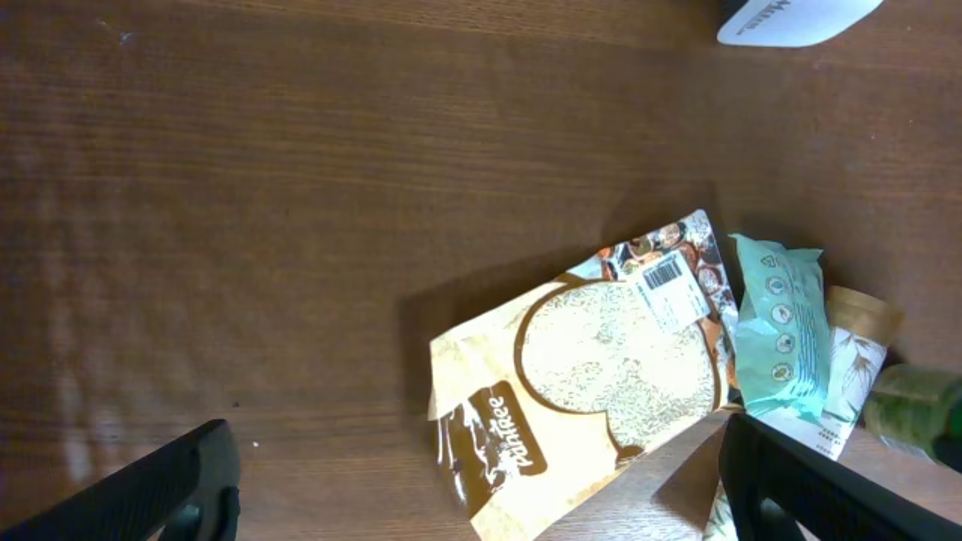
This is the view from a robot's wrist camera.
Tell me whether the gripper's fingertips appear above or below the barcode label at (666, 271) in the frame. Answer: Below.
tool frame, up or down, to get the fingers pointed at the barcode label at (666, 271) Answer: Down.
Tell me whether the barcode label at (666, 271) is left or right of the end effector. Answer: Right.
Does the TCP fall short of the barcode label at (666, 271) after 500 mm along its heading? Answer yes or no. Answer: No.
